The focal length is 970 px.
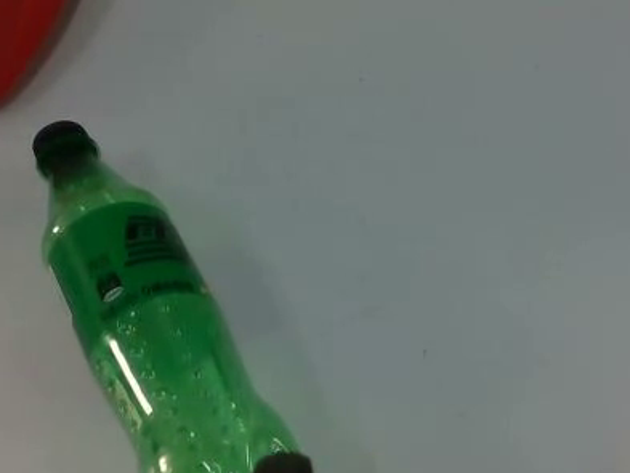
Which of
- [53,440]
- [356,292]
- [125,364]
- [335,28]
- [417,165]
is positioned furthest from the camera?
[335,28]

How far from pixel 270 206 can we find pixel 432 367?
5.14 inches

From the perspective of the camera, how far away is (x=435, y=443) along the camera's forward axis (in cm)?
42.7

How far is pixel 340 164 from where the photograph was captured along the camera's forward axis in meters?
0.539

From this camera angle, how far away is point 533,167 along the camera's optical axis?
531 mm

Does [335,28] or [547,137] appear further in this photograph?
[335,28]

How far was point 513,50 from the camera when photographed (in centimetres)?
59.5

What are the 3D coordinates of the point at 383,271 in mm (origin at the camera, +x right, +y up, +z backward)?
(35, -18, -490)

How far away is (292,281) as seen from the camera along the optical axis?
19.25 inches

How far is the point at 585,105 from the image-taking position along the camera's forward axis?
0.561m

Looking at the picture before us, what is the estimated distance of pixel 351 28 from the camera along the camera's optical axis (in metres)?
0.615

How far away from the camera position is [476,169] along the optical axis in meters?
0.533

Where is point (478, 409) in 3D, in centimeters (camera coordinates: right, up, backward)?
(7.4, -7.8, -43.6)

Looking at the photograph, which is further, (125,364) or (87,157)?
(87,157)

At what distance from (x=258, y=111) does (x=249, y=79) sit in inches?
1.15

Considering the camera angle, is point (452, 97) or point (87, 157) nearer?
point (87, 157)

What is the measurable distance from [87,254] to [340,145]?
17.3cm

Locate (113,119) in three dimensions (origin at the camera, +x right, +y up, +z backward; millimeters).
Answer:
(-116, 67, -571)

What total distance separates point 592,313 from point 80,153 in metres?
0.265

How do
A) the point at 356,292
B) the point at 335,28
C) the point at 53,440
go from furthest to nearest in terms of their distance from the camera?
the point at 335,28
the point at 356,292
the point at 53,440

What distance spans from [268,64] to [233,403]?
0.886 feet

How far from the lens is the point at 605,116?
554 millimetres

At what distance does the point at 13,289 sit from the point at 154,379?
13.8cm
